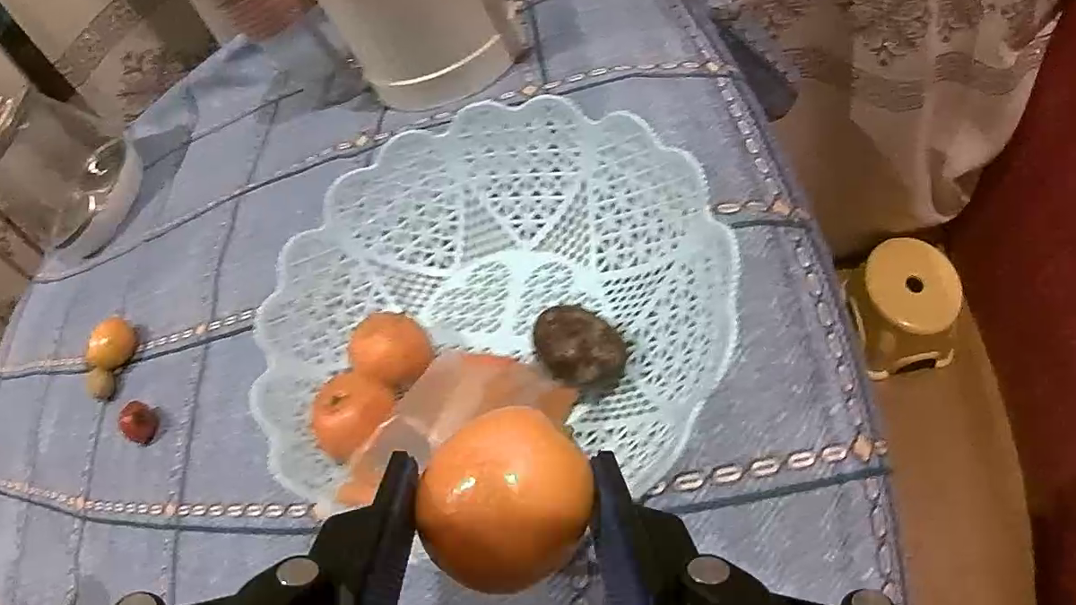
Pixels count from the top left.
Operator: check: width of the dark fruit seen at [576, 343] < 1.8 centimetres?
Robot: no
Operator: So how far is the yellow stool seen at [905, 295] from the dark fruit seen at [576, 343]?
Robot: 82.4 centimetres
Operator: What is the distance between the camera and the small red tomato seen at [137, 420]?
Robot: I'd estimate 31.2 centimetres.
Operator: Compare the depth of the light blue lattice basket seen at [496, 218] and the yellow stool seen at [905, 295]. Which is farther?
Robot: The yellow stool is the farther one.
